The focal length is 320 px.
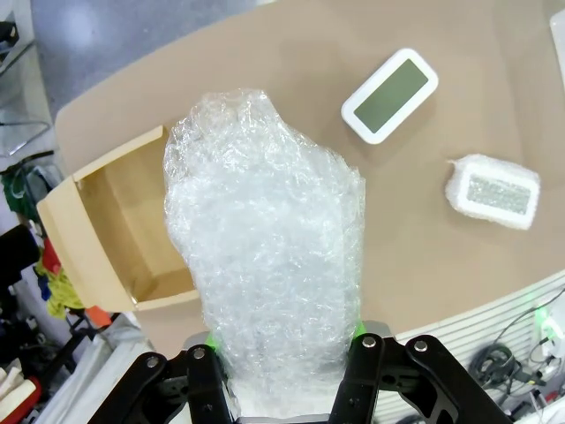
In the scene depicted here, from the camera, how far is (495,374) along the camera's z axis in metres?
0.703

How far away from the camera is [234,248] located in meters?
0.093

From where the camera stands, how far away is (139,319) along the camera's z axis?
59.2cm

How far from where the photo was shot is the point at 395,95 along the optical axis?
38.3 centimetres

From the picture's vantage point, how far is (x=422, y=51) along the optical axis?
0.398m

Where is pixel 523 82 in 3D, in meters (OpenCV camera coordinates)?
(0.389, -0.219, 0.389)

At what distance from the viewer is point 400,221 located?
48.3cm

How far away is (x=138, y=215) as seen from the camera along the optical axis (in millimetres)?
512

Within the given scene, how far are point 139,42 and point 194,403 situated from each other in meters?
1.585

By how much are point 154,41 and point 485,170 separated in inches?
56.06

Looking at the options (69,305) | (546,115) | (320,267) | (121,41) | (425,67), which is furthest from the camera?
(69,305)

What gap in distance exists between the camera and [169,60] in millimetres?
432

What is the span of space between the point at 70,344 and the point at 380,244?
1.915 m

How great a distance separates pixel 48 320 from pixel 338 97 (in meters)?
2.450

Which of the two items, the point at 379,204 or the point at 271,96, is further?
the point at 379,204

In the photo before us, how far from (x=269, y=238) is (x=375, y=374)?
0.052m

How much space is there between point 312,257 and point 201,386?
0.170 ft

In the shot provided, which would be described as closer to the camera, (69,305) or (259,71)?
(259,71)

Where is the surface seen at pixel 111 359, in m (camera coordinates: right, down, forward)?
(-1.035, 0.848, 1.589)

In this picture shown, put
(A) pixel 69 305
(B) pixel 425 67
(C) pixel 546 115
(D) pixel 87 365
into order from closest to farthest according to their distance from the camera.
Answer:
1. (B) pixel 425 67
2. (C) pixel 546 115
3. (A) pixel 69 305
4. (D) pixel 87 365

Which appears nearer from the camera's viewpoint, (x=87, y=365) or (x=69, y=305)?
(x=69, y=305)

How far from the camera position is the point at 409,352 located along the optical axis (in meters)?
0.096

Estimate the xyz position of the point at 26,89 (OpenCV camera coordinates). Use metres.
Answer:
(-1.517, -0.746, 1.333)
